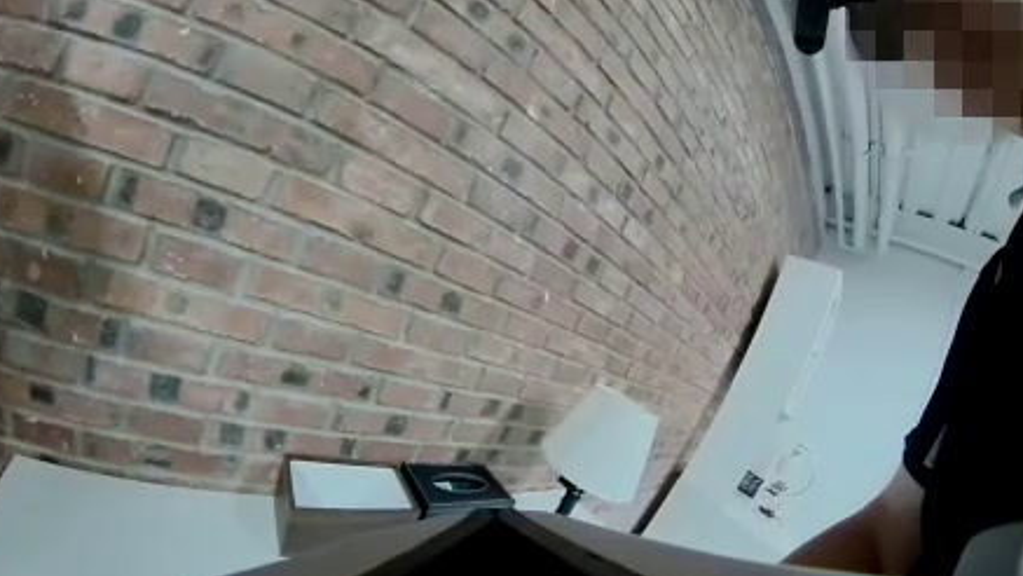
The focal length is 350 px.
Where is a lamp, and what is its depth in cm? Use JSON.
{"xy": [600, 443], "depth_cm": 62.9}
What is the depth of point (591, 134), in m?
0.605
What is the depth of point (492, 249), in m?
0.583
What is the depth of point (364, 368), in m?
0.532
